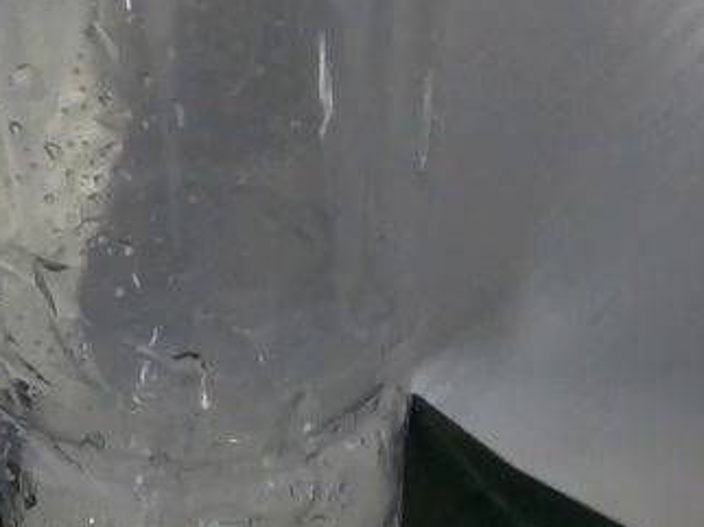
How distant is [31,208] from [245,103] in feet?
0.110

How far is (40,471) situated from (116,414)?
0.65 inches

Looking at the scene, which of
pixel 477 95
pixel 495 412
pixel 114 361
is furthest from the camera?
pixel 495 412

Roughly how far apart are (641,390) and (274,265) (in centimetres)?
7.5

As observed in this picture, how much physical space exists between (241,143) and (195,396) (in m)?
0.036

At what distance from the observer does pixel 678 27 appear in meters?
0.129

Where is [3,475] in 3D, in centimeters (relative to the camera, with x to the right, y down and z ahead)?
(-5.3, 3.3, 12.5)

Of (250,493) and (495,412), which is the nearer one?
(250,493)

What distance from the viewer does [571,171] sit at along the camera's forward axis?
0.139 meters

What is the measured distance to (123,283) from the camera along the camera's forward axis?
11.3 centimetres

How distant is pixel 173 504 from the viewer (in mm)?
118

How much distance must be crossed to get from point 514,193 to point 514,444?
0.050 m

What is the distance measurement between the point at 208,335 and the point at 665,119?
0.076m

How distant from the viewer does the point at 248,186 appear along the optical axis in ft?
0.394

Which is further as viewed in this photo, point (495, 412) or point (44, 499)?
point (495, 412)

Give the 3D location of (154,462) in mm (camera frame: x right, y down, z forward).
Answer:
(-27, 28, 116)

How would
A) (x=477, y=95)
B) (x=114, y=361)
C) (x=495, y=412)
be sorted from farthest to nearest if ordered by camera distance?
(x=495, y=412)
(x=477, y=95)
(x=114, y=361)

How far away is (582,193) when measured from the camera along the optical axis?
141 mm

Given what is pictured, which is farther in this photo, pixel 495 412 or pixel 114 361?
pixel 495 412

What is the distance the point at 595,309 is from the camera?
0.490 ft

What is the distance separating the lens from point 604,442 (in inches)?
6.37

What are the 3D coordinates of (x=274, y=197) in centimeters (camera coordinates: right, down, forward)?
(-1.1, -0.9, 12.2)

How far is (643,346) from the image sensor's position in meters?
0.153
